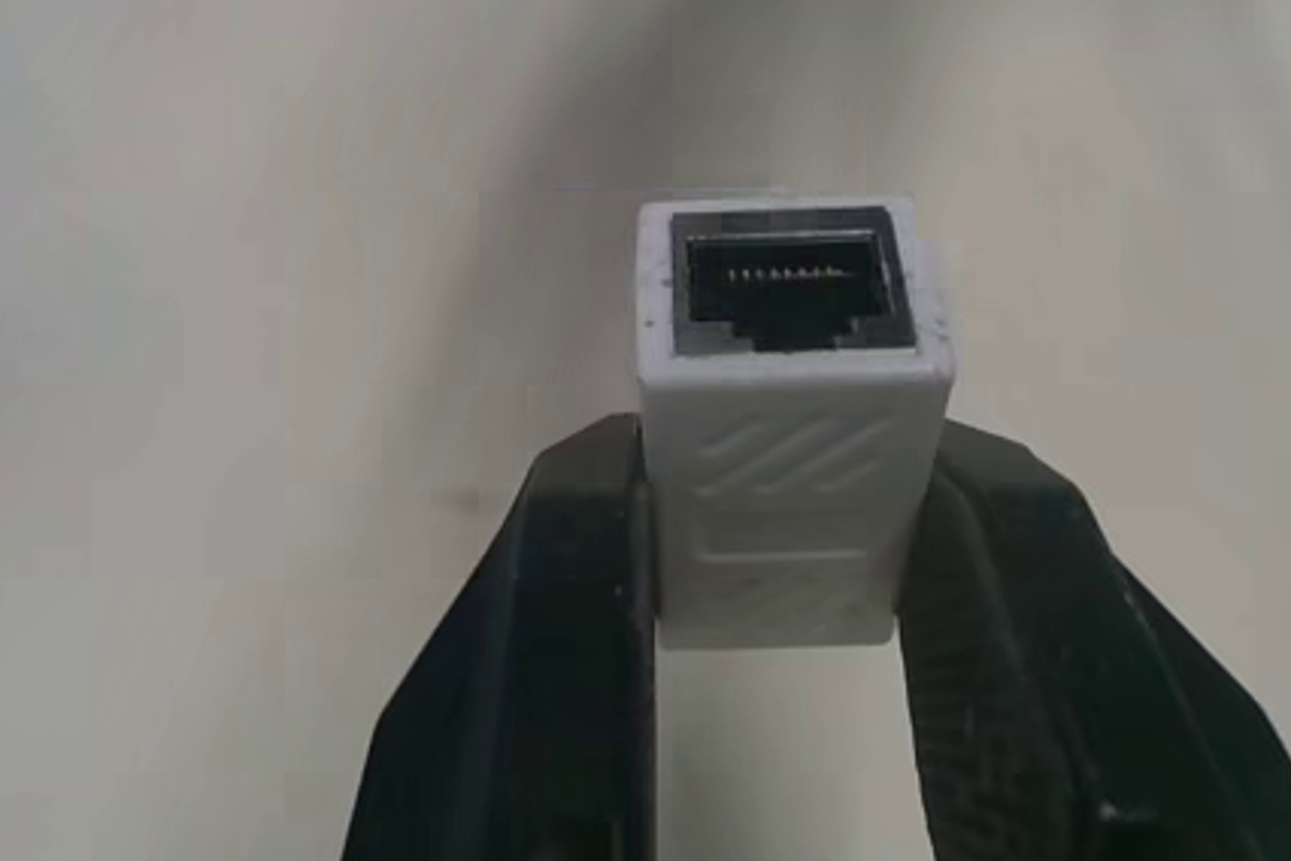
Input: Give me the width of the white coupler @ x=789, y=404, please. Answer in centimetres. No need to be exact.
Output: Around 2 centimetres.
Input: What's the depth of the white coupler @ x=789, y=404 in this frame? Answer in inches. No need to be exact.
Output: Around 3 inches.
